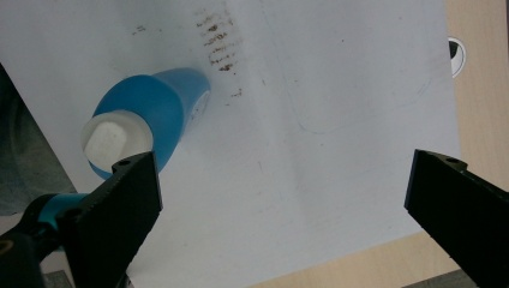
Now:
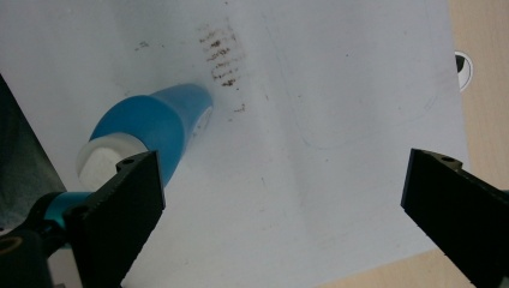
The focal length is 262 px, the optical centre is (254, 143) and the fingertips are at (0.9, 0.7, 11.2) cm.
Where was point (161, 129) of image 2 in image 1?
[162, 107]
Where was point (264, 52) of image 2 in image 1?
[261, 36]
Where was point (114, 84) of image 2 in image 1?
[111, 68]
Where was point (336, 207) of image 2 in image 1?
[331, 190]
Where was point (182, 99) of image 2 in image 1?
[180, 81]
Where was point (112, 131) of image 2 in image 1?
[115, 108]
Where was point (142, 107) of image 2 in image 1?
[143, 86]
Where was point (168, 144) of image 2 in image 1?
[168, 123]
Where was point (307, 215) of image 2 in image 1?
[303, 198]
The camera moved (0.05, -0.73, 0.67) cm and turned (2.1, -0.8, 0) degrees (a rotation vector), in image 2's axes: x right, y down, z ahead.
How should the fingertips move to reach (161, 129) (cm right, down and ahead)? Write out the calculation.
Same point in image 1: (162, 107)
Lens distortion: small
Without the rotation = (162, 107) rotated by (-2.1, 0.8, 0) degrees = (166, 117)
Parallax in y = 117 − 129 = -12 px
Pixels from centre = 117 − 143 = -26 px
Depth = (focal length × move down − pixels from centre × move ahead) ÷ parallax = (262 × (-0.73) − (-26) × 0.67) ÷ (-12) = (-191.26 − (-17.42)) ÷ (-12) = -173.84 ÷ (-12) = 14.5 cm
Right of the camera = (x − centre x) × depth ÷ focal length = (161 − 254) × 14.5 ÷ 262 = -5.1 cm
Down from the camera = (y − centre y) × depth ÷ focal length = (129 − 143) × 14.5 ÷ 262 = -0.8 cm
Offset = (right, down, depth) − fingertips = (-5.1, -0.8, 14.5) − (0.9, 0.7, 11.2) = (-6.0, -1.5, 3.3) cm
Between the fingers? no
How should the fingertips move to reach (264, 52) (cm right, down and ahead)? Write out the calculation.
Same point in image 1: (261, 36)
Lens distortion: small
Without the rotation = (261, 36) rotated by (-2.1, 0.8, 0) degrees = (265, 47)
Parallax in y = 47 − 52 = -5 px, too small to triangulate
Depth ≈ 29.8 cm
Right of the camera ≈ 1.2 cm
Down from the camera ≈ -10.5 cm
Offset = (right, down, depth) − fingertips = (1.2, -10.5, 29.8) − (0.9, 0.7, 11.2) = (0.3, -11.2, 18.6) cm
Between the fingers? no
